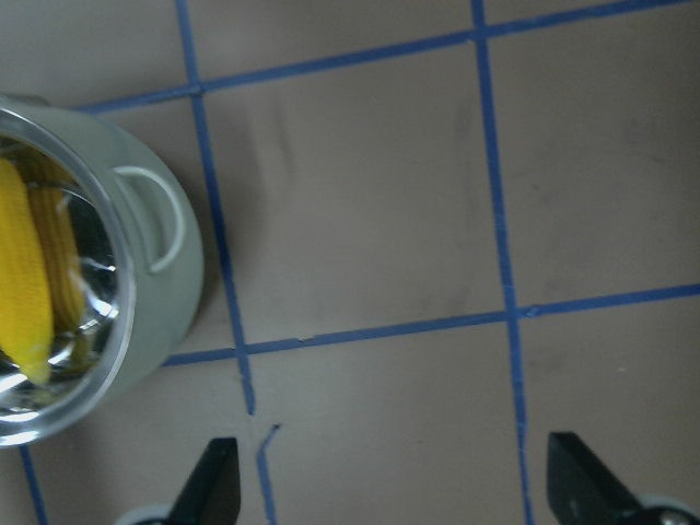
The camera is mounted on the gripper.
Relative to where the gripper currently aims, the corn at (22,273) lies 26cm left and 3cm up.
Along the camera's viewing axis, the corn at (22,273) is 38cm out.
